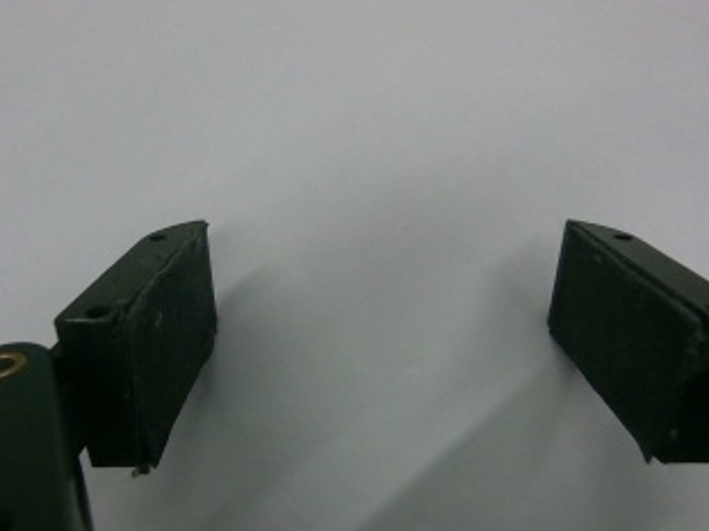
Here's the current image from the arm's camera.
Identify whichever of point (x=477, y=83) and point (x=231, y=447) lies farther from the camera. Of point (x=477, y=83) and point (x=231, y=447), the more distant from the viewpoint is point (x=477, y=83).
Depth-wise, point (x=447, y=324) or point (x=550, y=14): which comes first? Of point (x=447, y=324) and point (x=550, y=14), the shallower in depth is point (x=447, y=324).
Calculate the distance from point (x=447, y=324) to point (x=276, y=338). Going straight from point (x=447, y=324) to point (x=276, y=338) covers 4.4 centimetres.
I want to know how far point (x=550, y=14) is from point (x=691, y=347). From point (x=550, y=14) to point (x=691, y=347) it is 13.5 centimetres.
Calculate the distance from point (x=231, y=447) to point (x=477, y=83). A straight line from point (x=231, y=447) to point (x=477, y=83) would be 12.6 centimetres long.
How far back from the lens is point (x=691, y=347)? Point (x=691, y=347) sits 6.7 centimetres from the camera.
